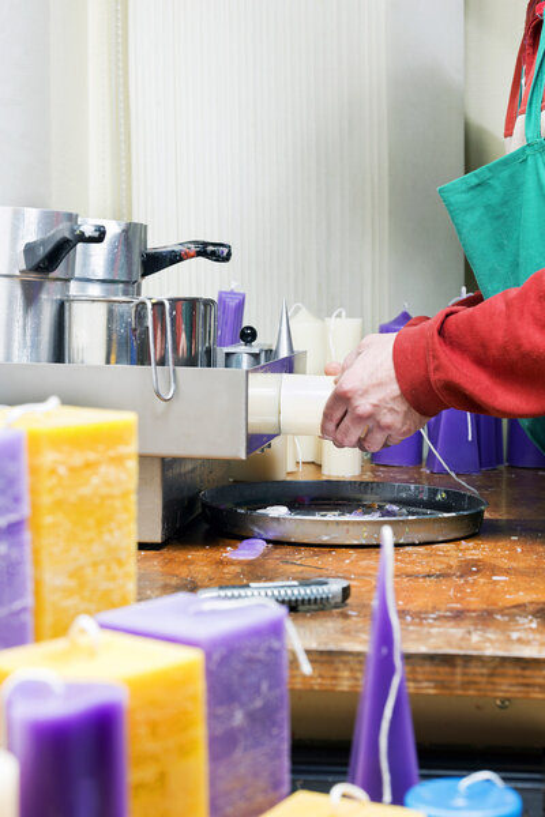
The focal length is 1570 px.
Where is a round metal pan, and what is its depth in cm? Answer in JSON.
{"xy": [342, 512], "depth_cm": 177.4}
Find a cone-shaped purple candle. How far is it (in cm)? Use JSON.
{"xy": [384, 700], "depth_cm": 110.7}
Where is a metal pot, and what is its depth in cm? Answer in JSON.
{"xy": [132, 260], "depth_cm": 180.8}
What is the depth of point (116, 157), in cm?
258.3
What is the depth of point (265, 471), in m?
1.996
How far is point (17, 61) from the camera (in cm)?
192.4
